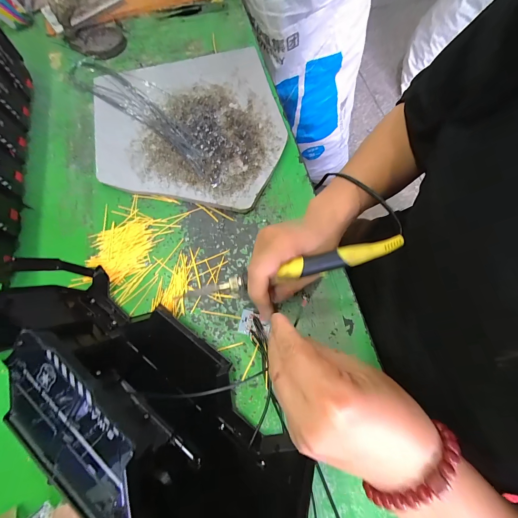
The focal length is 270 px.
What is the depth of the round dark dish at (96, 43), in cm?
47.0
